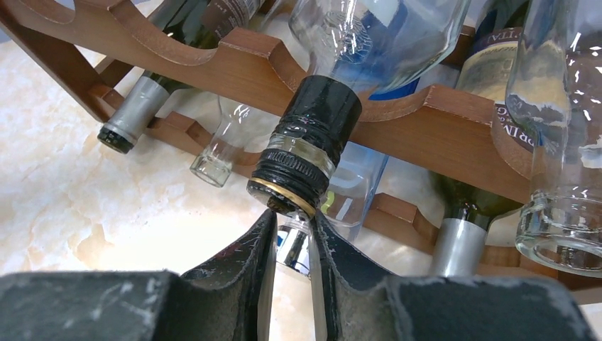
Is the bottle at (204, 19) on the left or right of the gripper as seen in the photo? -> left
Current distance from fingertips to the wine rack at (435, 128) (cm)? -> 7.4 cm
Camera distance of the bottle at (204, 19) (cm)? -> 28.4 cm
